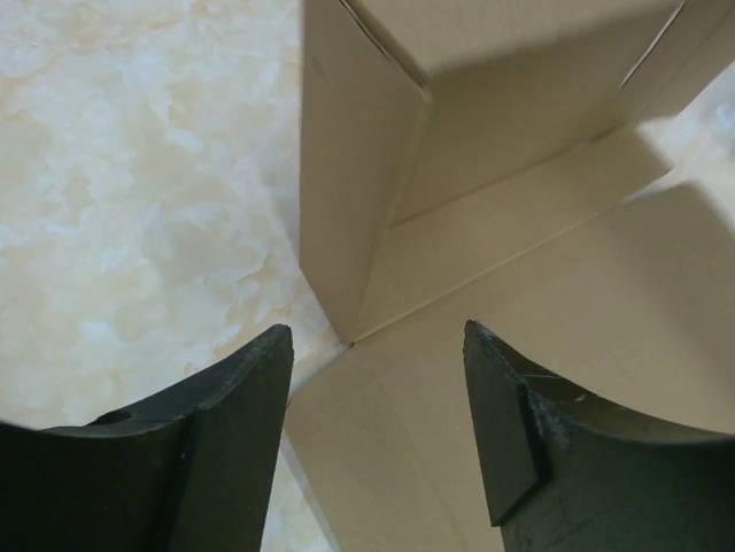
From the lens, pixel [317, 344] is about 266 millimeters away.
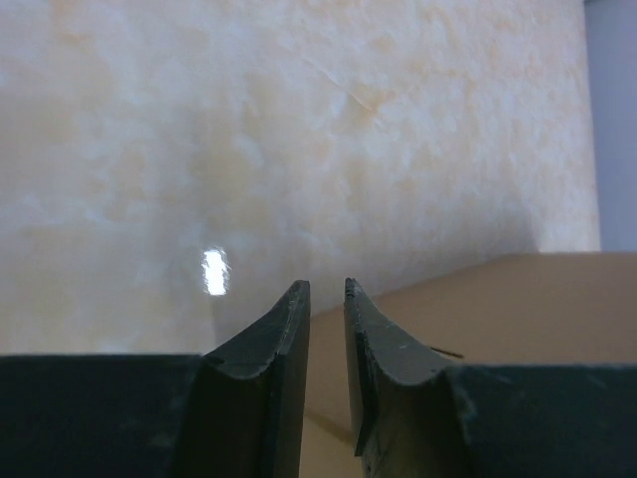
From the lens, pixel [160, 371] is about 34 millimeters away.
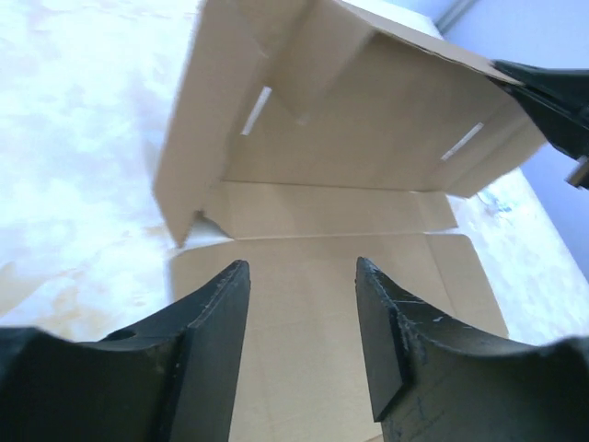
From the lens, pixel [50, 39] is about 304 millimeters away.
